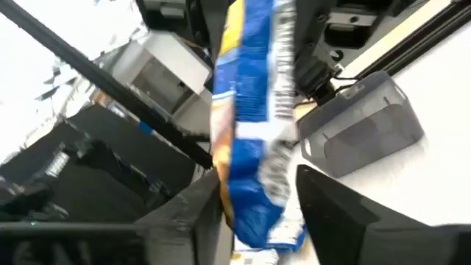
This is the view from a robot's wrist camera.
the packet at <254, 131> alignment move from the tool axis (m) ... left by 0.004, then up by 0.026
